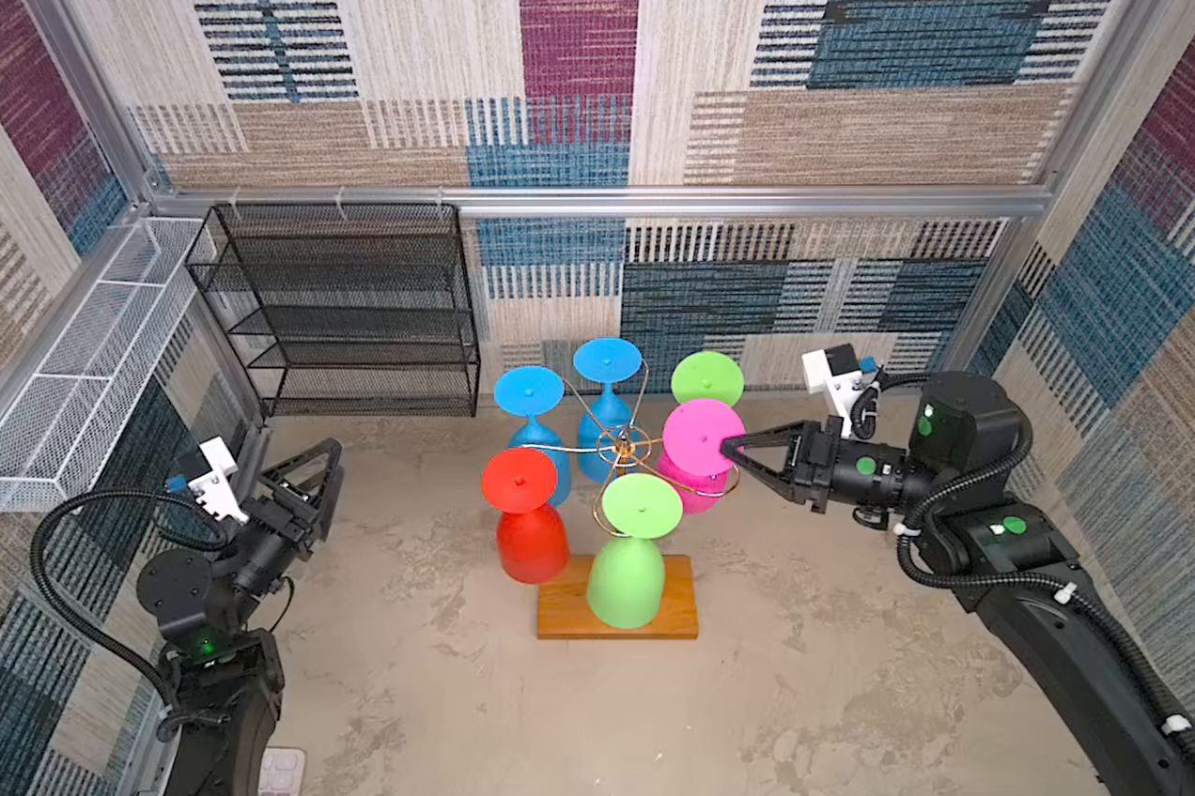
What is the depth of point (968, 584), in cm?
53.4
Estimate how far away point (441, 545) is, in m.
1.05
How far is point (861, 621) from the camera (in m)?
0.96
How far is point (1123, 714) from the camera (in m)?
0.44
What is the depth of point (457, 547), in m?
1.04
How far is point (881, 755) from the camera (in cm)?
85.5
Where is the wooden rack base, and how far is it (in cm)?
(560, 602), 96.9 cm
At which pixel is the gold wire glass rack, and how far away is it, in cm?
(626, 444), 73.5 cm
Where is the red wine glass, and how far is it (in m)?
(520, 483), 0.702 m
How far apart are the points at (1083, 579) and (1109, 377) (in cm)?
51.4
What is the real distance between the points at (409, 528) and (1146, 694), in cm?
87.3
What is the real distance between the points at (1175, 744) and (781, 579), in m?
0.59
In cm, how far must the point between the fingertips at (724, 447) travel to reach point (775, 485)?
6.2
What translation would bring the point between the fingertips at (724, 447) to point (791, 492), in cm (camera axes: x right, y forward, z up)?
4.7, -4.8, -4.1
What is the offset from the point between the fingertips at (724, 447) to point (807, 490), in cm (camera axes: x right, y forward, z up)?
5.5, -6.8, -3.8
